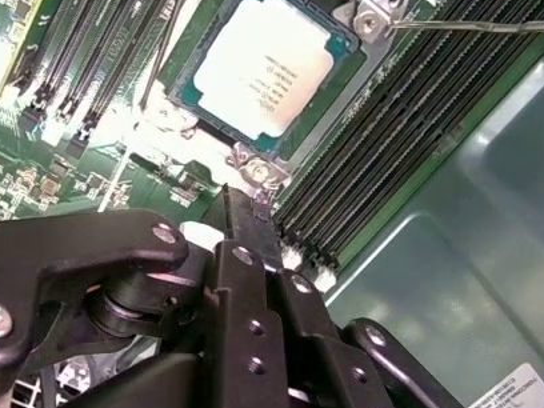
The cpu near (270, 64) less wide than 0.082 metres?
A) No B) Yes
B
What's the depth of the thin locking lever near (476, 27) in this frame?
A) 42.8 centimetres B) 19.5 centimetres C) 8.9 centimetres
B
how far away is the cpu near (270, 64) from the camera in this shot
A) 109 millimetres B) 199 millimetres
B
